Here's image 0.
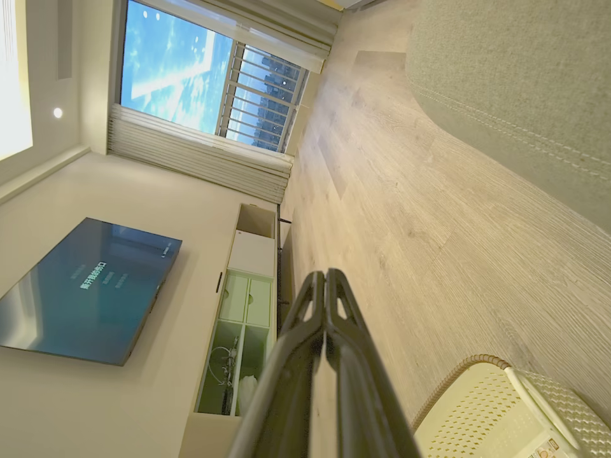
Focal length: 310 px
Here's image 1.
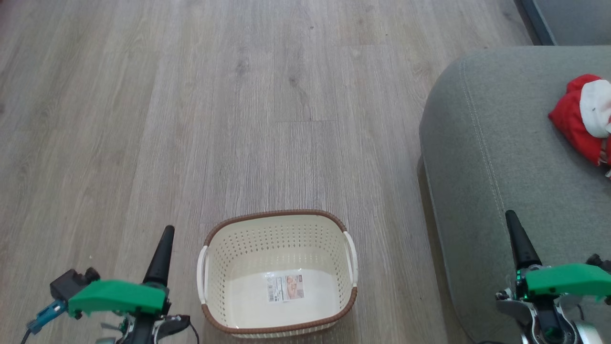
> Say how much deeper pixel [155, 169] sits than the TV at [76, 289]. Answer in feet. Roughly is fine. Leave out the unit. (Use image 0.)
6
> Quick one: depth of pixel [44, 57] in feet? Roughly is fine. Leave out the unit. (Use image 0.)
9
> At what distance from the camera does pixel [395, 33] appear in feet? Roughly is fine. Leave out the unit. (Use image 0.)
5
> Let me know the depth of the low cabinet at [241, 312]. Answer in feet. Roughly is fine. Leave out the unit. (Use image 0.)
6
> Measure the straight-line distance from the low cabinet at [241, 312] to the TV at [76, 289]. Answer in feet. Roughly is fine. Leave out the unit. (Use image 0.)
3
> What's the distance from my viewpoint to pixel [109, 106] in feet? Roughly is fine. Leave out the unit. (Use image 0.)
11
